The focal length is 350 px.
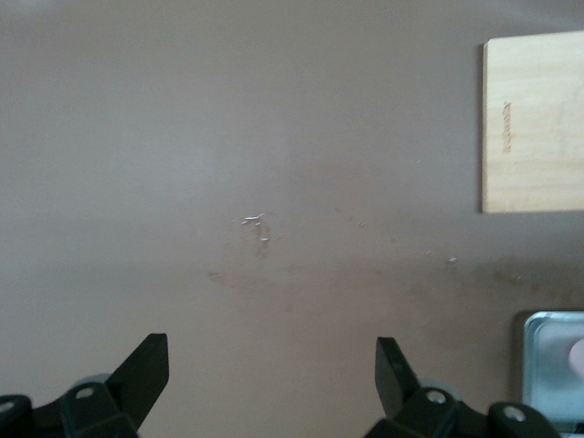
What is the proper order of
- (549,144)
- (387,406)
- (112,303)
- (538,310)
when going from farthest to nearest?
(112,303) → (538,310) → (549,144) → (387,406)

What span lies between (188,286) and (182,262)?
0.040 metres

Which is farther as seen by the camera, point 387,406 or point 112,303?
point 112,303

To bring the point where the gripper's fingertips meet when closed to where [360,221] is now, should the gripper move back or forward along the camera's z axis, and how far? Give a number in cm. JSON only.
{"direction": "forward", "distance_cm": 37.2}

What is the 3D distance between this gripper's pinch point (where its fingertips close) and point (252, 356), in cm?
44.3

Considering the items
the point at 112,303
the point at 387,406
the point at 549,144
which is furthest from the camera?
the point at 112,303

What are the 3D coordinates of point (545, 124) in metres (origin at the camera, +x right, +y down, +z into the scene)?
(0.348, -0.137, 0.488)

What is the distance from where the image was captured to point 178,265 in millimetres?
571

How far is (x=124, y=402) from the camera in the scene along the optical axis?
0.115 meters

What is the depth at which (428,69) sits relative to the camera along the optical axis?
506 millimetres

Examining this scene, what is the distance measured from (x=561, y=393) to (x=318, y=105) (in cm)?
54.1

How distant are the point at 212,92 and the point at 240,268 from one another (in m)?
0.276

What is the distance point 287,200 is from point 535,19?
0.426 m

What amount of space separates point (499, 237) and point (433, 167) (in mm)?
143

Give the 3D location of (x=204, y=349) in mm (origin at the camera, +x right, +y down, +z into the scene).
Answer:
(-149, 208, 582)

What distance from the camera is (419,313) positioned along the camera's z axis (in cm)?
54.2

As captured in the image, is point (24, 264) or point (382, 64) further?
point (24, 264)

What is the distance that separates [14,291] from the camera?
1.979 feet

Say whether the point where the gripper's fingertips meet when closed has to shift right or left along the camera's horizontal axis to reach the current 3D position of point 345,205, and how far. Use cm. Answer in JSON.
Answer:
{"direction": "right", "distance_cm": 8.7}

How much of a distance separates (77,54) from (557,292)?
0.820 metres

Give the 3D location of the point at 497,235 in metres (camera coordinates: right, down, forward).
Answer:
(0.300, 0.019, 0.519)

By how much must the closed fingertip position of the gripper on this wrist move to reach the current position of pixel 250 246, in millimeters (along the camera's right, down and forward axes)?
(-59, -25, 393)

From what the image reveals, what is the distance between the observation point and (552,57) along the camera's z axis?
48.0cm

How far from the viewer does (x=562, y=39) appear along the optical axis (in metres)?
0.478

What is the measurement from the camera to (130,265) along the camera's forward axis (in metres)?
0.579

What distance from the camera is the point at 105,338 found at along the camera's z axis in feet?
1.958
